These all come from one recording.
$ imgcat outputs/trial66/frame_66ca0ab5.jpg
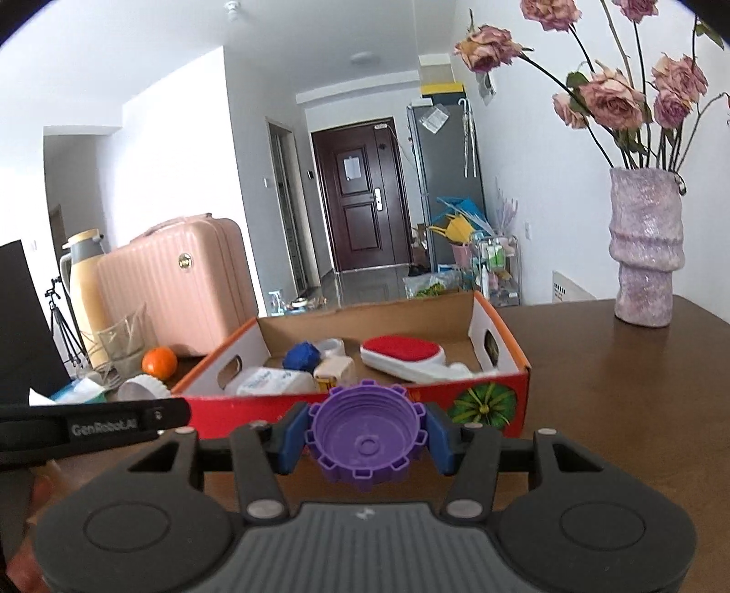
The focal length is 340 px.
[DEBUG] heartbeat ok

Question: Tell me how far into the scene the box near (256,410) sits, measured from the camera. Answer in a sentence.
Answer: It's roughly 11.1 inches from the lens.

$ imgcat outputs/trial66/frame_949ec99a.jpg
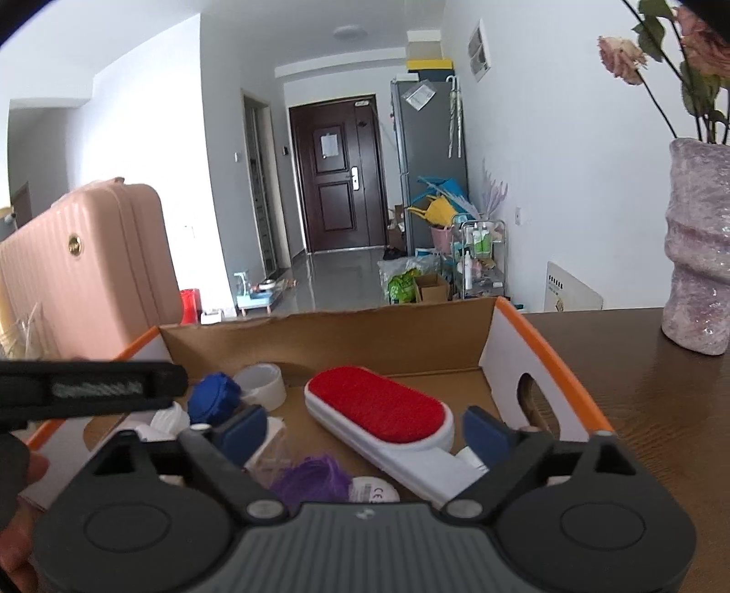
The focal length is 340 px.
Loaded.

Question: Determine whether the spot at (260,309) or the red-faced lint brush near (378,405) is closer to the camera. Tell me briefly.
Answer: Closer: the red-faced lint brush near (378,405)

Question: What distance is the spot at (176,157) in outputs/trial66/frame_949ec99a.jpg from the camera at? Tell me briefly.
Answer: Around 85.9 inches.

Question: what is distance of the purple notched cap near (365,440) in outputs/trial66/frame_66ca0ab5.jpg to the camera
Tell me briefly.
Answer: Around 5.3 inches.

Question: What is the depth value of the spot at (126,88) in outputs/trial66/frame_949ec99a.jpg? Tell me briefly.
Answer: 73.8 inches.

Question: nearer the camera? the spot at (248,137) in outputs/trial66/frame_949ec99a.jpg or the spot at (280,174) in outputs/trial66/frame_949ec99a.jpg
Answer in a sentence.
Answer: The spot at (248,137) in outputs/trial66/frame_949ec99a.jpg is closer.

